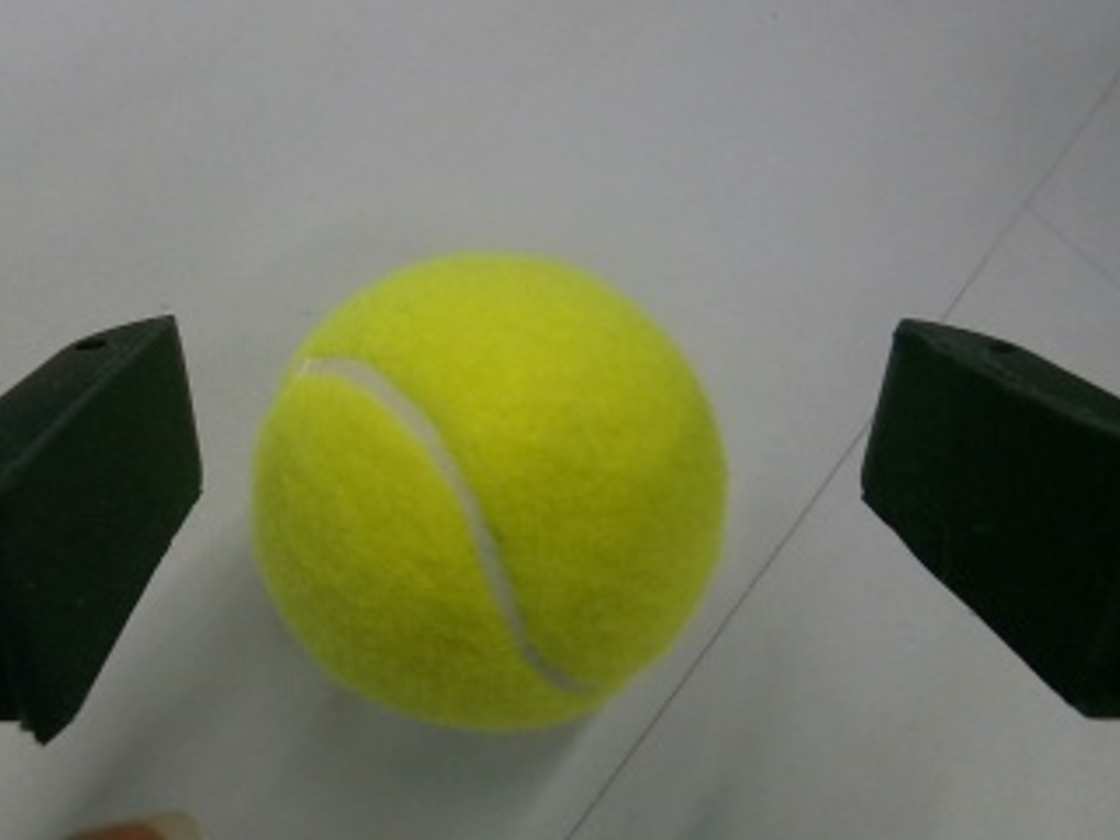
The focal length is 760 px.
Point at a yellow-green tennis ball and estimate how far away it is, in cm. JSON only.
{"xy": [491, 488], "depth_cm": 8.1}
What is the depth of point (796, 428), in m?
0.158
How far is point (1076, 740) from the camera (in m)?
0.151
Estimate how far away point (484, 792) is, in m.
0.123
